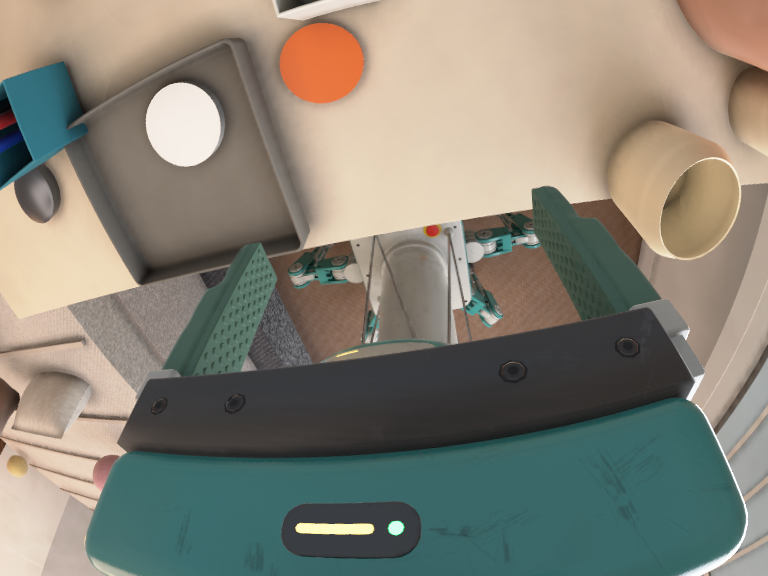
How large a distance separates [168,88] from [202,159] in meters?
0.08

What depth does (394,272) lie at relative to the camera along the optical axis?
0.90 meters

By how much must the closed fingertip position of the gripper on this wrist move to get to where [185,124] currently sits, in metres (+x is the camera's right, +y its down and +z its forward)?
(-0.199, -0.139, 0.165)

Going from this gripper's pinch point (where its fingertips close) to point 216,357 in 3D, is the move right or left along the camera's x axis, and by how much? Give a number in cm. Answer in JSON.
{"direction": "left", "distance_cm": 5.7}

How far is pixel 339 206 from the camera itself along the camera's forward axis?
0.39 m

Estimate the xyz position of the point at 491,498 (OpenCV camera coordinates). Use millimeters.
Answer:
(14, 27, 42)

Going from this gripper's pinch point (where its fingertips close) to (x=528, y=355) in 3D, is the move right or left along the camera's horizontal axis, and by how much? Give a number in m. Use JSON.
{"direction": "right", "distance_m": 0.019}

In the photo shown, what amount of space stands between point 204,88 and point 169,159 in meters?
0.09

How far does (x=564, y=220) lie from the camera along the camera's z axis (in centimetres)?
11.3

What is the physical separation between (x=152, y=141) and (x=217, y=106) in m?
0.09

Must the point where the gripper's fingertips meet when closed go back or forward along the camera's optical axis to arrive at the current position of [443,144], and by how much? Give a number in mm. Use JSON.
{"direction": "forward", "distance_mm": 198}

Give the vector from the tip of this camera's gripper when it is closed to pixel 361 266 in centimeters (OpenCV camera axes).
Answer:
(-6.6, -3.7, 88.7)

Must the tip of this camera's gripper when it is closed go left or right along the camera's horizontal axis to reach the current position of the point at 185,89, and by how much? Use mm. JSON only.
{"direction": "left", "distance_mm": 192}

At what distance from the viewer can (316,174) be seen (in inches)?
14.63

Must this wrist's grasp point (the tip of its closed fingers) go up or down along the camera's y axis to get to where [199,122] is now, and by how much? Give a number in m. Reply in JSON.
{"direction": "up", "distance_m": 0.138}

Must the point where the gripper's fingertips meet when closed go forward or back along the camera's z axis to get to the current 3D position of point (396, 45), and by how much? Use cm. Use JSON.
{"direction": "forward", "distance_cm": 14.1}

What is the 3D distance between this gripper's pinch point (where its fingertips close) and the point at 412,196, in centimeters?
24.5

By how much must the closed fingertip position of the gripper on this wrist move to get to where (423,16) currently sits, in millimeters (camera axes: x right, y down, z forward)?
(30, -215, 123)

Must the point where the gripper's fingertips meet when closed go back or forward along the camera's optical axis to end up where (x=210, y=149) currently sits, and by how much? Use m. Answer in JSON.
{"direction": "forward", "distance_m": 0.182}

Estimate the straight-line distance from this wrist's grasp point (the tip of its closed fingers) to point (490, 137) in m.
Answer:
0.25
